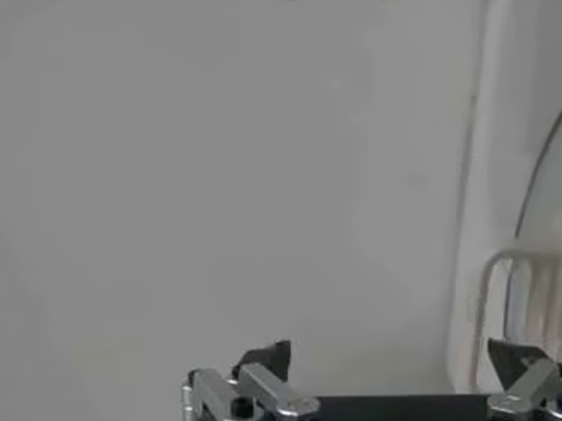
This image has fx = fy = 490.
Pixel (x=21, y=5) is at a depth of 66 cm.
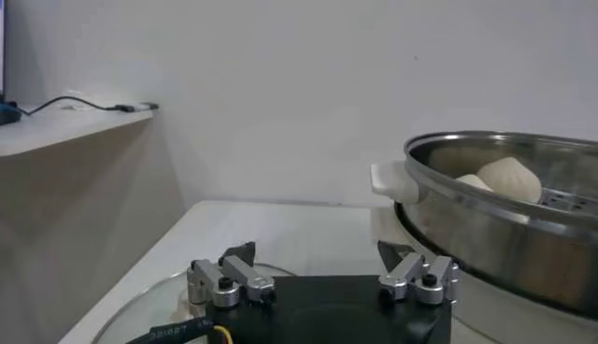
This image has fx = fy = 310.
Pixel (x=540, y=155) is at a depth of 41 cm.
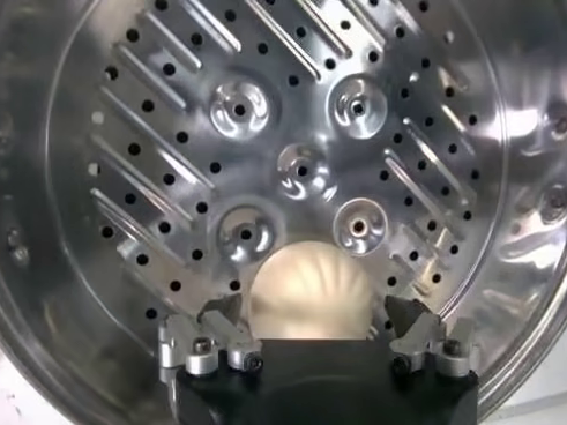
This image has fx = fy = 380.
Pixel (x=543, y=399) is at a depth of 47 cm.
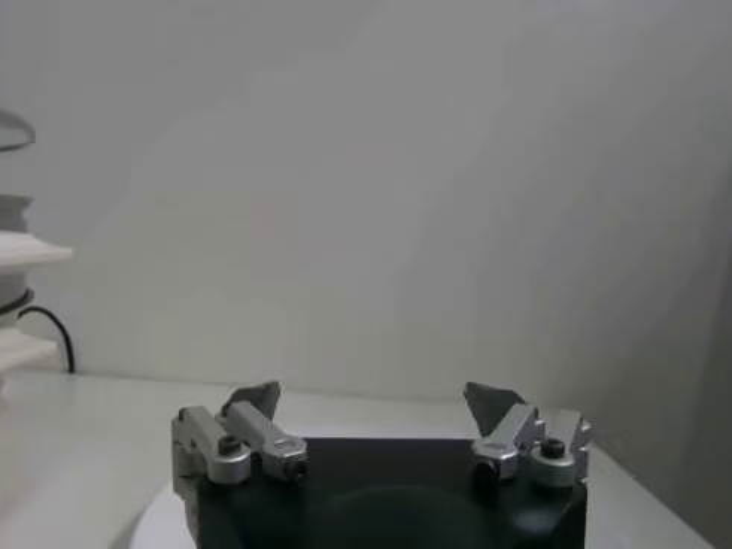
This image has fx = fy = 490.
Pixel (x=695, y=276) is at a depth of 64 cm.
